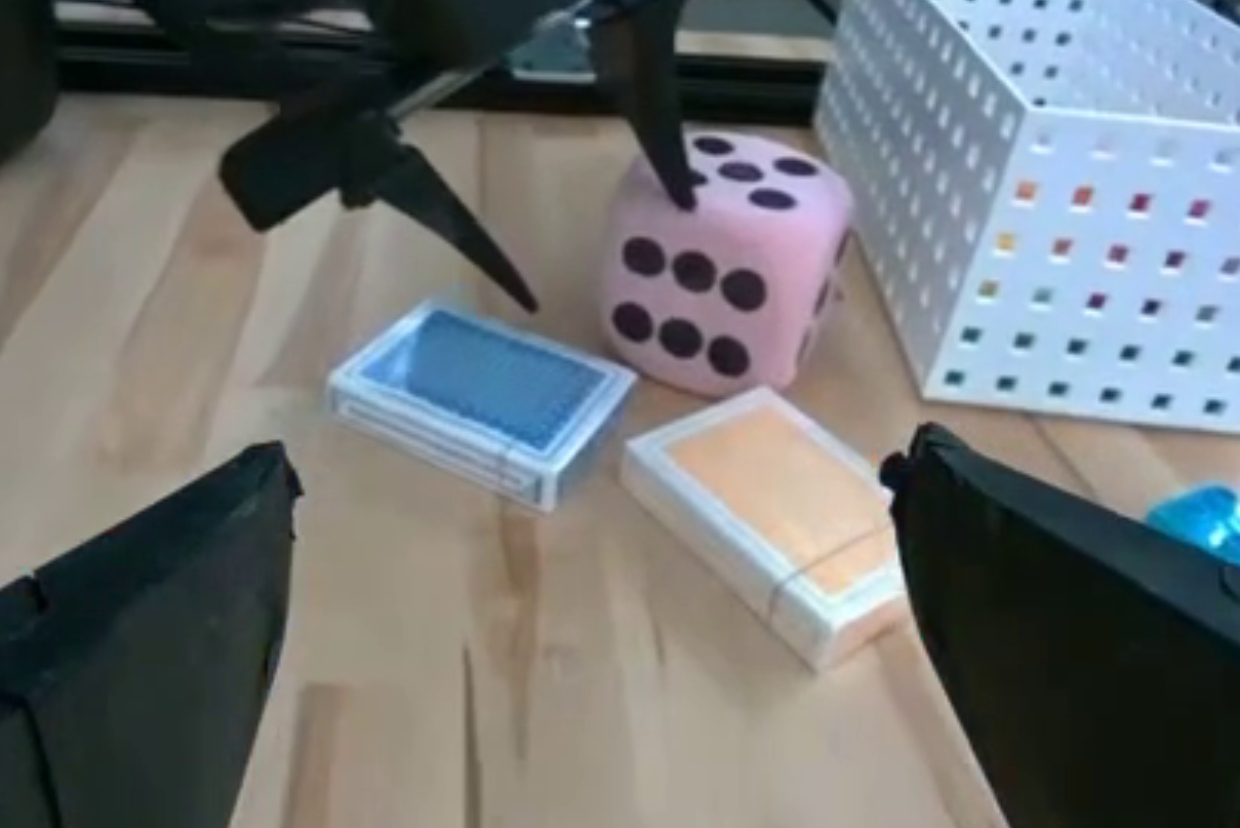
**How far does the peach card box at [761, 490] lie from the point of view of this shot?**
31.7 centimeters

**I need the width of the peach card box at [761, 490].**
9.1 centimeters

